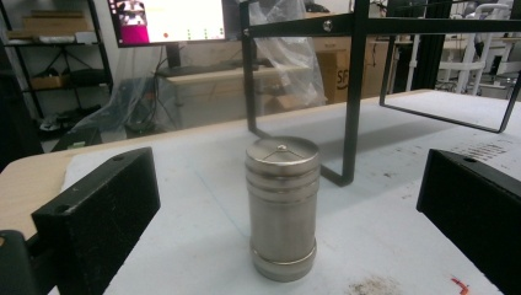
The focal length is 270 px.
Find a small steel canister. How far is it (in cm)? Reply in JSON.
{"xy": [282, 207], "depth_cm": 14.1}
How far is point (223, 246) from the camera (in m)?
0.191
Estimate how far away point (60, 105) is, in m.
2.551
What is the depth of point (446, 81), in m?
2.612
